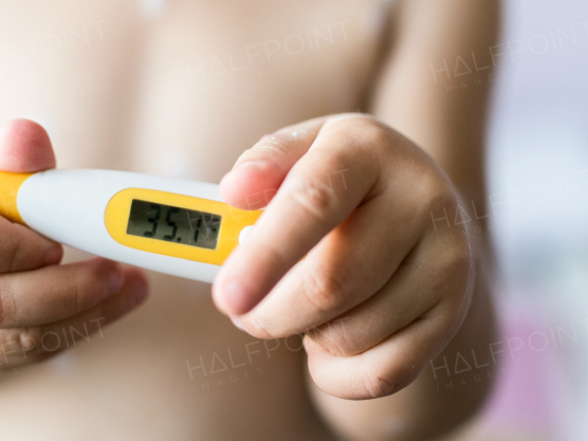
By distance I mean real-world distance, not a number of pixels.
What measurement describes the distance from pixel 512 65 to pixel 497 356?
1.23 m

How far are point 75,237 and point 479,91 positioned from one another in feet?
0.71

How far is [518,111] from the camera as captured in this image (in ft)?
5.22

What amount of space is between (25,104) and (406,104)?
162 millimetres

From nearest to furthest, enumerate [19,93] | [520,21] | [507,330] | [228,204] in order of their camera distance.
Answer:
1. [228,204]
2. [19,93]
3. [507,330]
4. [520,21]

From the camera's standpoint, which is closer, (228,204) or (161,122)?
(228,204)

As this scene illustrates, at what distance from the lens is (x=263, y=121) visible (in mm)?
406

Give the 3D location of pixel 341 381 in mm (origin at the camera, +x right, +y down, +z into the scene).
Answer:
(14, 50, 315)

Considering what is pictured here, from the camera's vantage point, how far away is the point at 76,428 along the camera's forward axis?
42 centimetres

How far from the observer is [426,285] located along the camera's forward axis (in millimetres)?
307

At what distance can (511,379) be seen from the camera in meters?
1.16

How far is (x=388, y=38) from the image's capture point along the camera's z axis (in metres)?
0.43

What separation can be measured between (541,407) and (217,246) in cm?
92

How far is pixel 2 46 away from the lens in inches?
15.5

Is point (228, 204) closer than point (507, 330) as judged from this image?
Yes

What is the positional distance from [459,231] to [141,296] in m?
0.12

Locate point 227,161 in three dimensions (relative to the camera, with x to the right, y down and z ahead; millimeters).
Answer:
(-28, -25, 406)

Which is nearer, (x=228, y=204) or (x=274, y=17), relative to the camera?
(x=228, y=204)

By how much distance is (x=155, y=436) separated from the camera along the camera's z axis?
427 mm

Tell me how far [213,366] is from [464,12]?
0.19 meters

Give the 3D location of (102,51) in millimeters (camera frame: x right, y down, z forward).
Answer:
(-80, -71, 398)

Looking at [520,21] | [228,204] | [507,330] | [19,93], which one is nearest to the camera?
[228,204]

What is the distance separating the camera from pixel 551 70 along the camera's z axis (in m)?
1.58
